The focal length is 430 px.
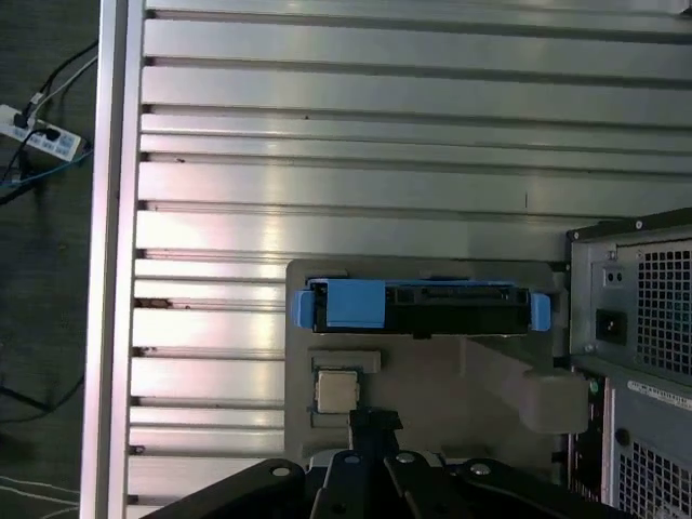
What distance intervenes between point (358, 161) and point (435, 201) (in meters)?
0.072

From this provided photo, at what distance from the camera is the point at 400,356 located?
344mm

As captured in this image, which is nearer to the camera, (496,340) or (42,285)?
(496,340)

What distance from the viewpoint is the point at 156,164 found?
35.2cm

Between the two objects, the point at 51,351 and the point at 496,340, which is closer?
the point at 496,340

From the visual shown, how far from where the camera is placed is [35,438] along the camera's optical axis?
3.812 ft

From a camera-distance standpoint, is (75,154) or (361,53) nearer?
(361,53)

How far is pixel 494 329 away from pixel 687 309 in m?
0.145

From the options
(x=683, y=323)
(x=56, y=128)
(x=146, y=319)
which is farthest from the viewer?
(x=56, y=128)

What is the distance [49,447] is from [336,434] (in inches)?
47.62

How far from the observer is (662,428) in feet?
0.815

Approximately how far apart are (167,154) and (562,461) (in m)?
0.415

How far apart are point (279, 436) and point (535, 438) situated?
0.210m

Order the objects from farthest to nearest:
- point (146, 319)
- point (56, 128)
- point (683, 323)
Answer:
point (56, 128), point (146, 319), point (683, 323)

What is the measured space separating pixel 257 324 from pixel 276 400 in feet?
0.209

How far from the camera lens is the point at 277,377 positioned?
35.0cm

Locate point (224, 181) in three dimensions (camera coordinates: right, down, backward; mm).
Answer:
(-98, -69, -354)

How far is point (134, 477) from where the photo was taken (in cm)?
34.5

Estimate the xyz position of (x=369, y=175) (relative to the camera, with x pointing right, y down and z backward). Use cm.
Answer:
(2.1, -7.4, -35.7)

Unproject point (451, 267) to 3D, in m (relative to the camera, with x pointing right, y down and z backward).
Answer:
(0.088, 0.003, -0.352)

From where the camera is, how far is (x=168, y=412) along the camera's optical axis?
1.140 feet

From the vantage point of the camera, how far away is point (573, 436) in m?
0.339

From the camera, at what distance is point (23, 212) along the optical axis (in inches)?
45.91
